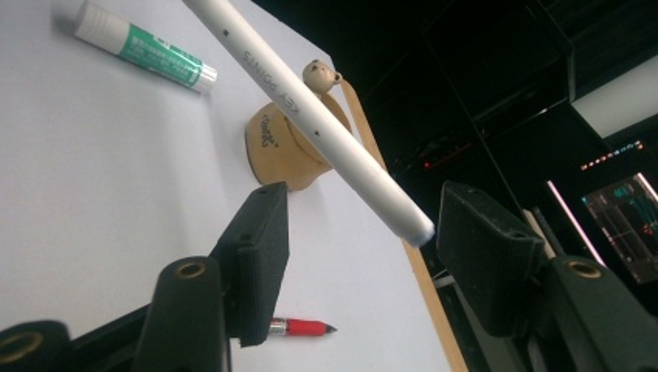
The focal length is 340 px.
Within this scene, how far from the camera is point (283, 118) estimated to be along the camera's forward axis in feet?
0.93

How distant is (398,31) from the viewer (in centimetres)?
137.6

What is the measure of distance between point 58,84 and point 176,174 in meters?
0.09

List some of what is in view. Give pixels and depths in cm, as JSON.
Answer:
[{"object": "small tan cup", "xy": [283, 148], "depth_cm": 28.2}]

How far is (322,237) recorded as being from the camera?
340 mm

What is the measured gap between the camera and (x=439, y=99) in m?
1.48

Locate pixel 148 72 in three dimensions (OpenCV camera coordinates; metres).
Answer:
(-0.144, -0.091, 0.266)

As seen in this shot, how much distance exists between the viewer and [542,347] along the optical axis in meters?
0.06

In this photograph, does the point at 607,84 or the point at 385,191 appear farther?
the point at 607,84

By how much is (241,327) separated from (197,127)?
0.800 ft

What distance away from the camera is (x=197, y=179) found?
254mm

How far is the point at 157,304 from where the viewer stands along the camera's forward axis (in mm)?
52

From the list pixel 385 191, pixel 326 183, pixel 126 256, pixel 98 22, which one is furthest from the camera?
pixel 326 183

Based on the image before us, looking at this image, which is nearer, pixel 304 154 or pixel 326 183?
pixel 304 154

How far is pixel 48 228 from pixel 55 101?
0.269 ft

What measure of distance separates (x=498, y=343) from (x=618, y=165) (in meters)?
0.89

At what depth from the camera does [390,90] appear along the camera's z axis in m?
1.51

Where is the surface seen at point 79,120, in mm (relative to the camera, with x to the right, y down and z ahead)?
(-153, -41, 205)
